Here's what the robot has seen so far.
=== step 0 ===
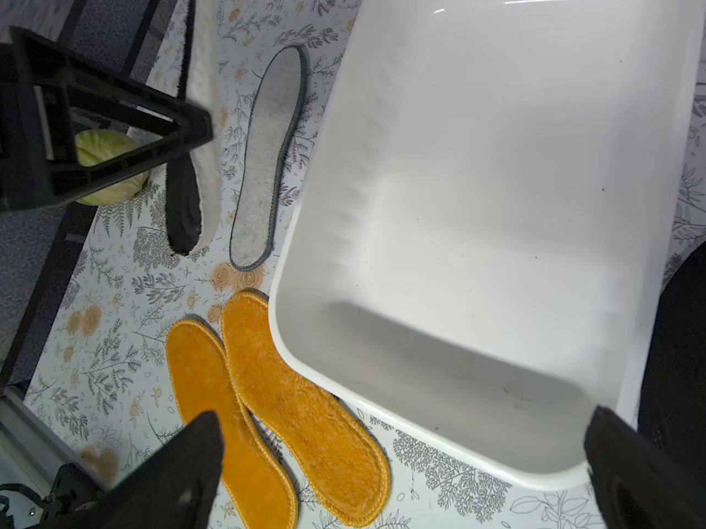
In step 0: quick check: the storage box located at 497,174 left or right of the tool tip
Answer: right
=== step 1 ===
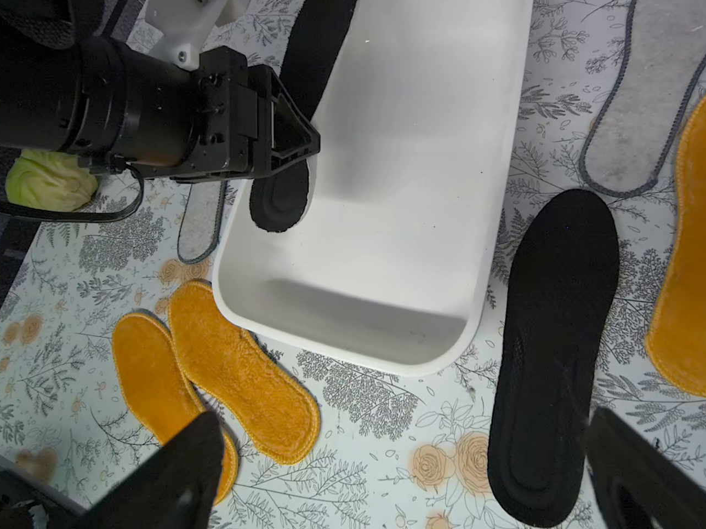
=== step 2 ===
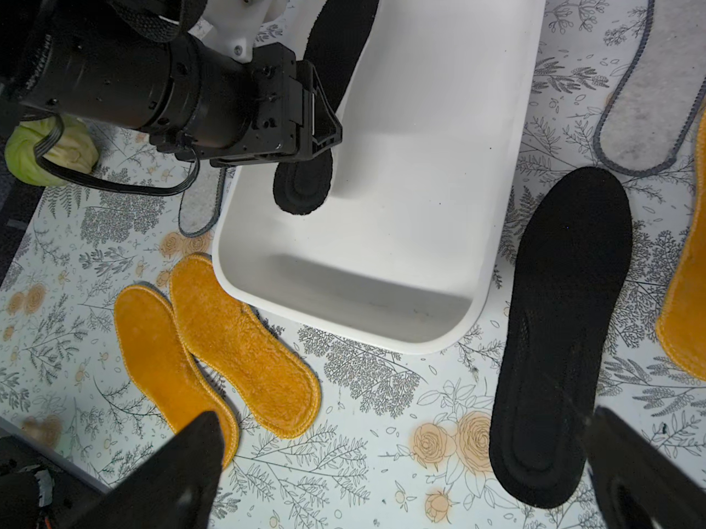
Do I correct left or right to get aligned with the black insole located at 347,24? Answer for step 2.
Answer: left
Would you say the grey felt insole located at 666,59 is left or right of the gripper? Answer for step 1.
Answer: right
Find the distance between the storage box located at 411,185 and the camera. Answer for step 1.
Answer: about 37.2 cm
